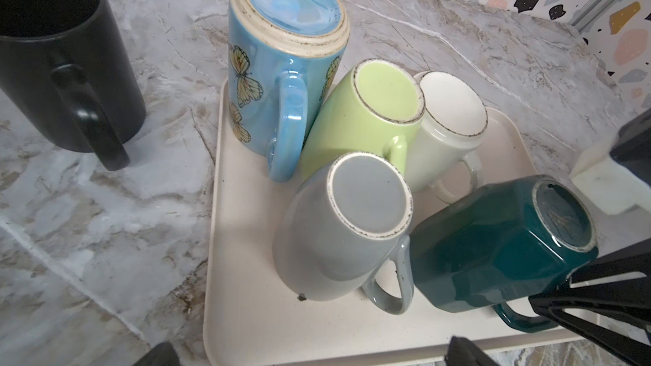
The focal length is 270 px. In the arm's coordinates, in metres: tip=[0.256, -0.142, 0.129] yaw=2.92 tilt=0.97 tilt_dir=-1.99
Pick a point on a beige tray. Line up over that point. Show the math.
Beige tray: pixel (308, 359)
Going straight down, the gripper lands at: (269, 353)
Offset right in the picture ~ 0.029 m
Offset up in the picture ~ -0.004 m
Picture right, in the arm's axes = (cos(yaw), sin(yaw)) = (cos(2.92), sin(2.92)) = (-0.976, 0.220)
Picture up, in the arm's axes = (-sin(yaw), cos(yaw)) = (-0.220, -0.976)
Move = offset right * picture right + offset up * picture up = 0.029 * (-0.976, 0.220) + (-0.004) * (-0.220, -0.976) = (-0.027, 0.010) m
Goal = tip + move = (0.256, -0.142) + (-0.027, 0.010) = (0.229, -0.132) m
Distance to move = sqrt((-0.027)**2 + 0.010**2) = 0.029 m
Lined up to begin with (within 0.02 m)? 0.029 >= 0.02, so no
